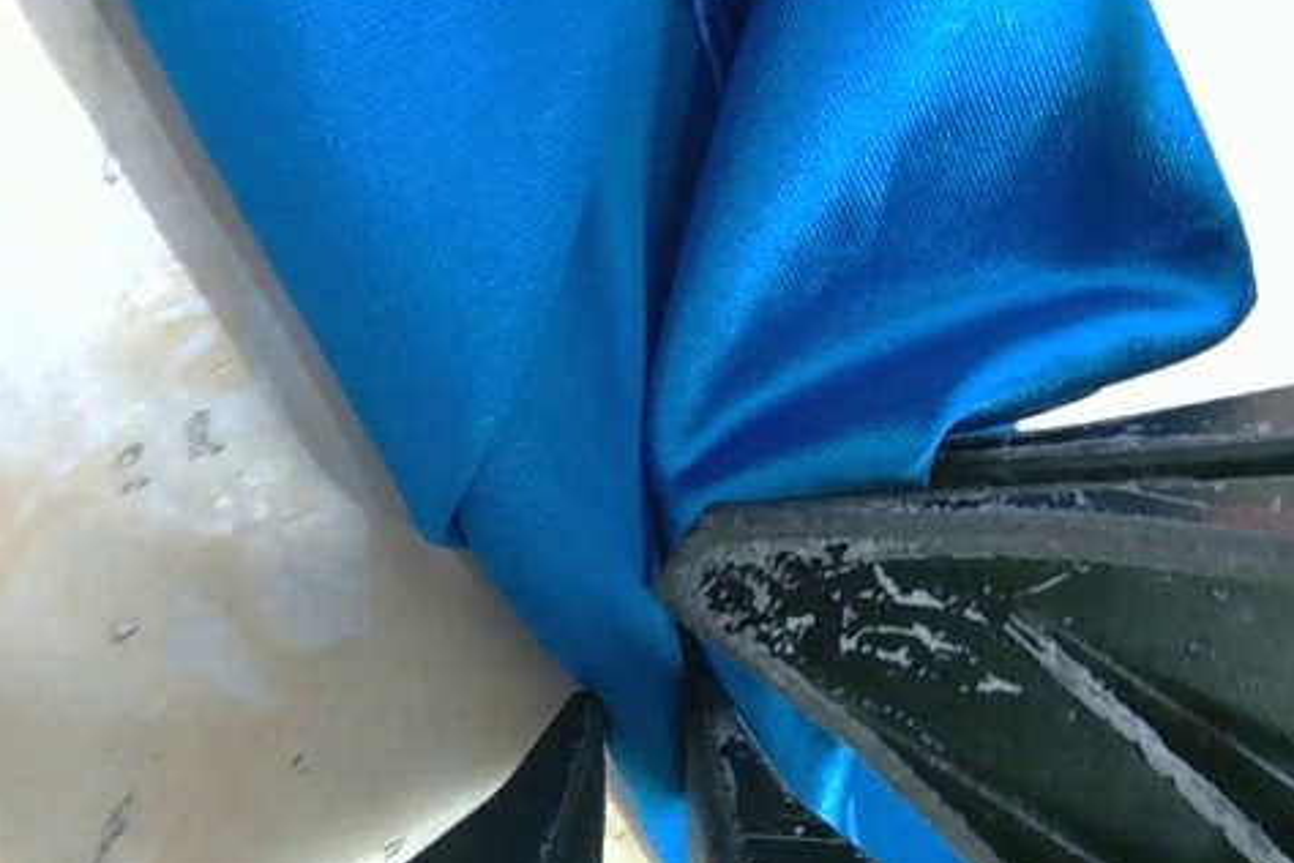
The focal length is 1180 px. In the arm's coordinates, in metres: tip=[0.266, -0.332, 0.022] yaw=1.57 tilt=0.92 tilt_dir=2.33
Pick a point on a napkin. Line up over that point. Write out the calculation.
Napkin: pixel (561, 249)
Going straight down, the gripper lands at: (644, 726)
Error right in the image ≈ -0.020 m
Error up in the image ≈ 0.058 m
Image right, in the arm's axes = (cos(yaw), sin(yaw)) = (cos(1.57), sin(1.57)) = (0.001, 1.000)
Image up, in the arm's axes = (-sin(yaw), cos(yaw)) = (-1.000, 0.001)
Move = error right * image right + error up * image up = -0.020 * (0.001, 1.000) + 0.058 * (-1.000, 0.001) = (-0.058, -0.020) m
Goal = tip + move = (0.266, -0.332) + (-0.058, -0.020) = (0.208, -0.352) m
Distance to move = sqrt((-0.058)^2 + (-0.020)^2) = 0.061 m
Lined up already (within 0.02 m)? 0.061 >= 0.02, so no
